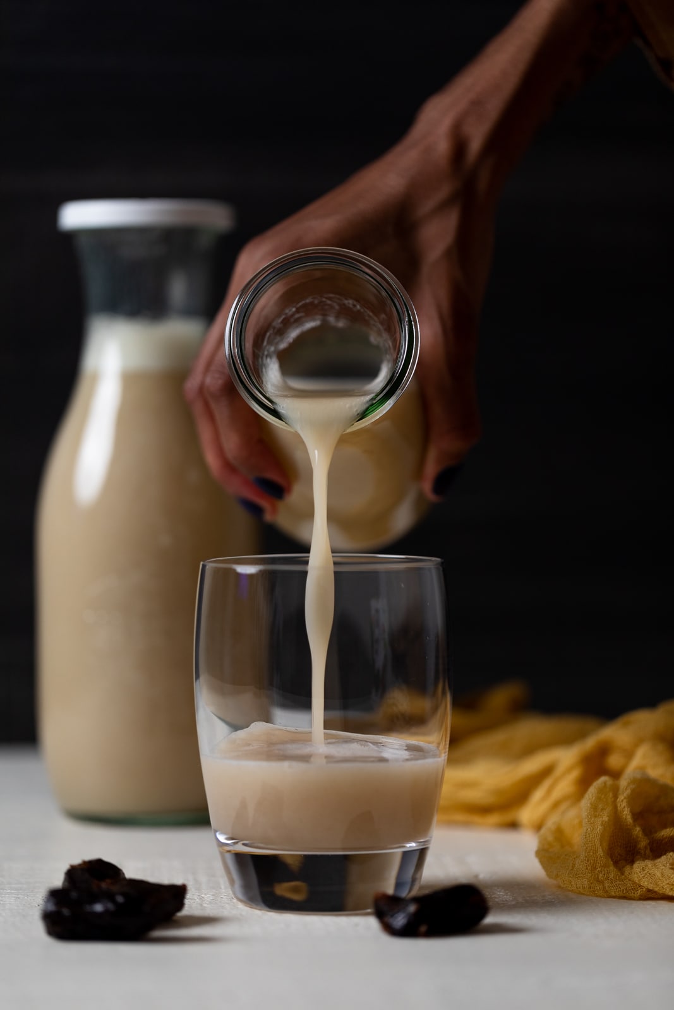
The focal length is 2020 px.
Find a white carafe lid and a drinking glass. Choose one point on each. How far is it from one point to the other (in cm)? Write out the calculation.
White carafe lid: at (146, 215), depth ≈ 78.9 cm
Drinking glass: at (350, 755), depth ≈ 62.2 cm
Gap across the image ≈ 20.5 cm
Depth gap = 78.9 - 62.2 = 16.7 cm
Distance = √(gap across the image² + depth gap²) = √(20.5² + 16.7²) = 26.4 cm
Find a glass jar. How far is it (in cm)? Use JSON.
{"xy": [132, 518], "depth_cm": 78.4}
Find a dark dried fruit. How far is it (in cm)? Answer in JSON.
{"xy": [107, 904], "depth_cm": 61.1}
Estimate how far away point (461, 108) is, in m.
0.764
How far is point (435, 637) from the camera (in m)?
0.643
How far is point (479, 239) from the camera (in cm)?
75.2
